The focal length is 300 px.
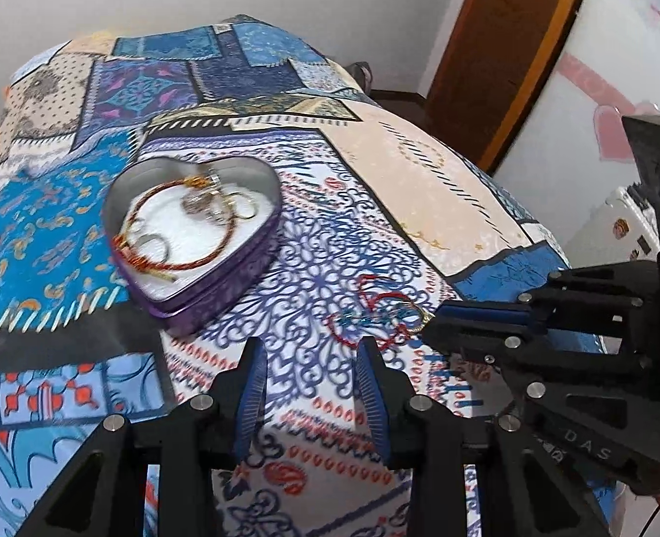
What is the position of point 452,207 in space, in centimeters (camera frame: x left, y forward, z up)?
(-11.0, 25.2, 5.5)

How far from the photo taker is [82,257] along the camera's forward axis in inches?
5.36

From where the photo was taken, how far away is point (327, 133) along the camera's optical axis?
0.914ft

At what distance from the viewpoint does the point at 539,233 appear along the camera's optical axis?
29.1 cm

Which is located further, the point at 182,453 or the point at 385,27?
the point at 385,27

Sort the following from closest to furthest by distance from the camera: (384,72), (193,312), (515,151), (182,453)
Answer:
(182,453), (193,312), (515,151), (384,72)

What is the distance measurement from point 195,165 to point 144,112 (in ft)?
1.041

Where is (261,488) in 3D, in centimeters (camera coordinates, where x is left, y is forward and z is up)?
(2.6, 9.7, -8.9)

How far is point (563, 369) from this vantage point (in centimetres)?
7.7

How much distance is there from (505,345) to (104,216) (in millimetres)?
195

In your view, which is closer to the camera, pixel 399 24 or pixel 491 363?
pixel 491 363

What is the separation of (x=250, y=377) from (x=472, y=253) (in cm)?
18.8

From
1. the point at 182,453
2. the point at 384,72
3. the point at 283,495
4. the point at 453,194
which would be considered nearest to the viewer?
the point at 182,453

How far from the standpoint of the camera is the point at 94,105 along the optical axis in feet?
1.059

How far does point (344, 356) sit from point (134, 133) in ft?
0.902

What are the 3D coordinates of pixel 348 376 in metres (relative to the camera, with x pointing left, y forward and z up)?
(-0.009, 0.131, -0.049)

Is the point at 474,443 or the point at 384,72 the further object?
the point at 384,72

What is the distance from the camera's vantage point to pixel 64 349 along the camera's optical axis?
10.2cm

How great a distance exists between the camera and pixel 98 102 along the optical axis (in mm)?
328

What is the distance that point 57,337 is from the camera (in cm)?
10.5

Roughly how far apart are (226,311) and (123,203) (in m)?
0.086

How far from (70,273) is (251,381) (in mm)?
140

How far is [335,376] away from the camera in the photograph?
13.0 centimetres
